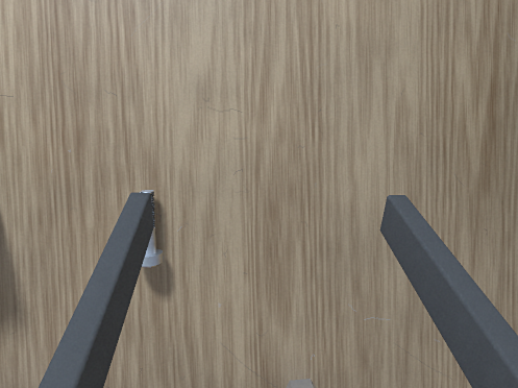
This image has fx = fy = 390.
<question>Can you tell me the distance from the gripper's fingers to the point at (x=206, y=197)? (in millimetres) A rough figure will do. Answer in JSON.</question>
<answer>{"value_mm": 74}</answer>
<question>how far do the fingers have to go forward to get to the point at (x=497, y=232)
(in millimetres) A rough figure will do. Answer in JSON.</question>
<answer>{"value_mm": 59}</answer>
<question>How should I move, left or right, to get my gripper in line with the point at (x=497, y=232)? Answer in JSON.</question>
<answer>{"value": "right"}</answer>
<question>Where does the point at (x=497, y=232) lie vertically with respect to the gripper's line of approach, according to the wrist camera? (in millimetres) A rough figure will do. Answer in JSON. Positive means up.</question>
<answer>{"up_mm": -52}</answer>
